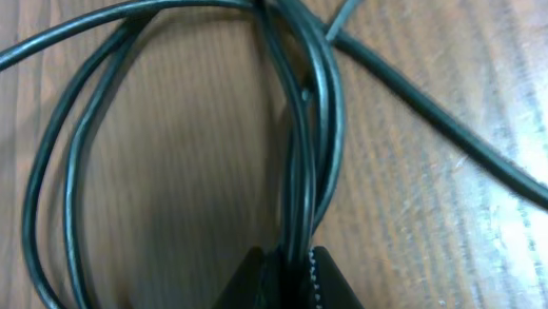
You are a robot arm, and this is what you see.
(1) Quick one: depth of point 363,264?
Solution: Approximately 10.2 cm.
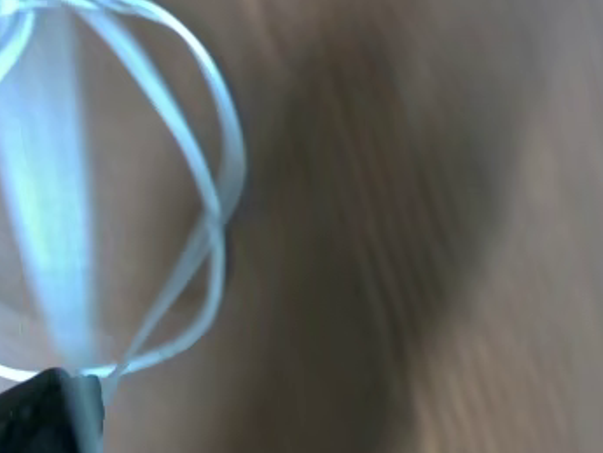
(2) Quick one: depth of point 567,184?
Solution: Approximately 32.4 cm.
